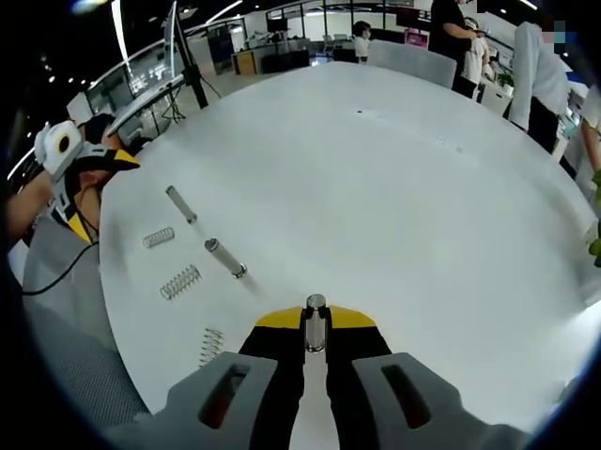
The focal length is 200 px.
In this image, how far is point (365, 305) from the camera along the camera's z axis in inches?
6.10

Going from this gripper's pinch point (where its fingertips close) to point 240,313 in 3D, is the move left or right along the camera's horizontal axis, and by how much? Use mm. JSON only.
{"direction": "left", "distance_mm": 66}

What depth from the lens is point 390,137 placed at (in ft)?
1.00

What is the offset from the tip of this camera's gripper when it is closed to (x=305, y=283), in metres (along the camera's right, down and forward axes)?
(-0.007, -0.006, 0.047)

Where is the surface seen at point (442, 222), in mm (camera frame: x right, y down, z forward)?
(157, 2, 196)

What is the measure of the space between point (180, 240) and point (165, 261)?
0.03 meters

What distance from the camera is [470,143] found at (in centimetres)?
30.0

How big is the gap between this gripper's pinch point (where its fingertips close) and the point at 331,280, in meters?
0.05

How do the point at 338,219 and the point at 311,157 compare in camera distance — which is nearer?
the point at 338,219

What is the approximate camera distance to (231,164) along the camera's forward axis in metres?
0.29

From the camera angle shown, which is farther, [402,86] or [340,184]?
[402,86]

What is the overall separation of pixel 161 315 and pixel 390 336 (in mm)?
230

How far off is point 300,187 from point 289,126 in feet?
0.58

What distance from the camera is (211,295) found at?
0.17m

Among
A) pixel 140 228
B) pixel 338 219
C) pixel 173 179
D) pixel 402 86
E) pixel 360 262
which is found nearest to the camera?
pixel 360 262

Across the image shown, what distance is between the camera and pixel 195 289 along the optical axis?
17.4 centimetres

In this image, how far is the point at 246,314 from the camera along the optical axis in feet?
0.52

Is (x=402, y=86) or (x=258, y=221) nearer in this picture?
(x=258, y=221)

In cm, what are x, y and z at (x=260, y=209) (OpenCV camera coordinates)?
(-5.7, -1.4, 23.0)

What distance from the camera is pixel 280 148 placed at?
11.93 inches

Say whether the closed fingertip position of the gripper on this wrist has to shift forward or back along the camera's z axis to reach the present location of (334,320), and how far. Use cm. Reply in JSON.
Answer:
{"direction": "back", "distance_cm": 3.8}

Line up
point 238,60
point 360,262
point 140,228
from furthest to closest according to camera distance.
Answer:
point 238,60 → point 140,228 → point 360,262

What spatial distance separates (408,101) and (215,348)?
2.085 feet

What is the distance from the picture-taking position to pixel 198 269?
18.8cm

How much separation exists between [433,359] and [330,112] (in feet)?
1.46

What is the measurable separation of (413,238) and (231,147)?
1.068 ft

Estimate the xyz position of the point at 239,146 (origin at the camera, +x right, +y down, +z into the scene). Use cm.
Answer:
(-12.4, -13.4, 32.4)
